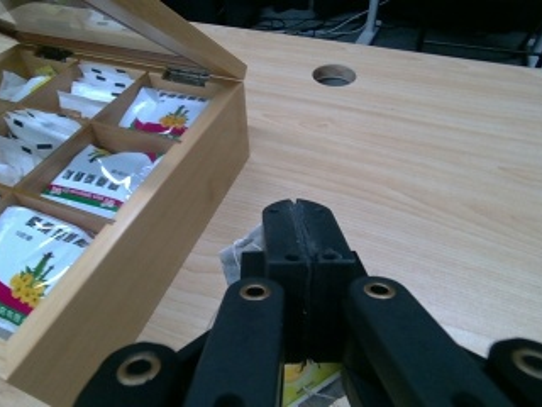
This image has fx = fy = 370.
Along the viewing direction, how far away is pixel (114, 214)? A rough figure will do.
21cm

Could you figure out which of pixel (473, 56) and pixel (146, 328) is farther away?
pixel (473, 56)

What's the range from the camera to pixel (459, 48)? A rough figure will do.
183cm

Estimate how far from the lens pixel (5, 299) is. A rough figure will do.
17cm

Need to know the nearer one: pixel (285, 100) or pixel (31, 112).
pixel (31, 112)

